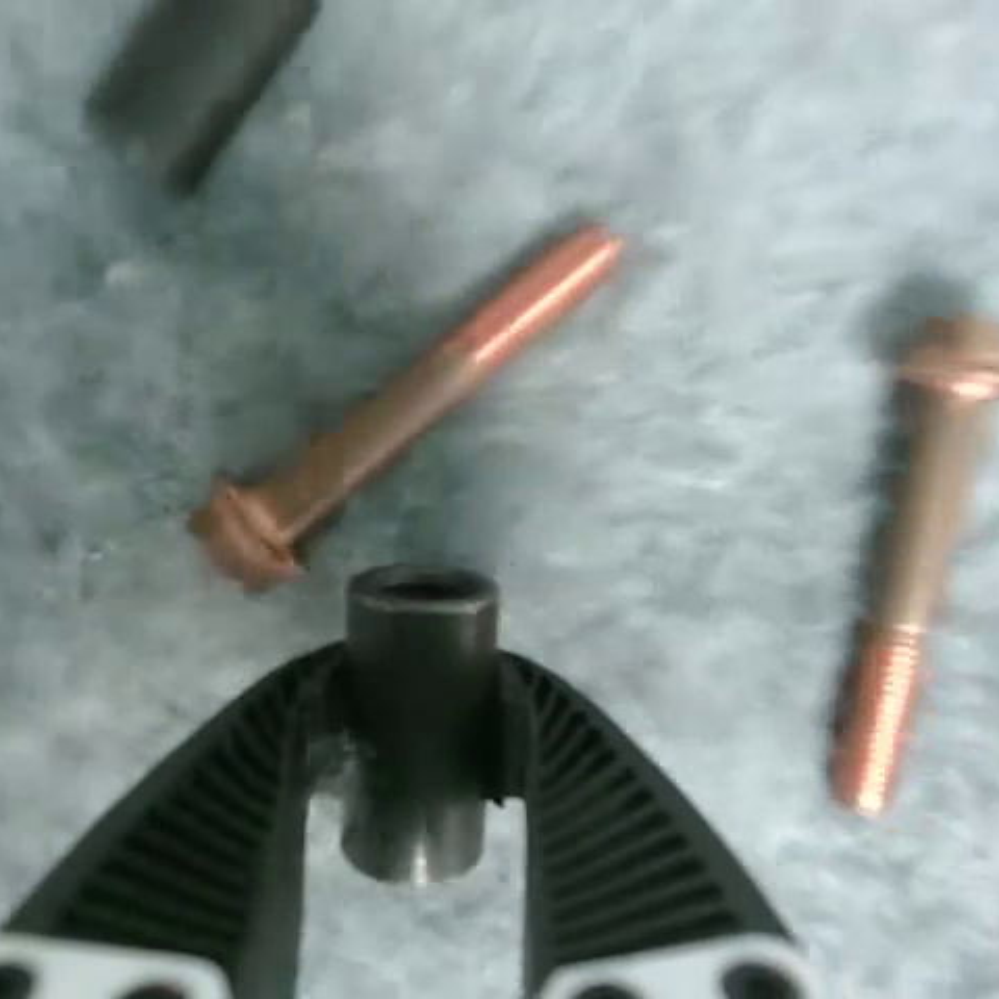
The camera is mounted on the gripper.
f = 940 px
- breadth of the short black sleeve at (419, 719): 1.9 cm
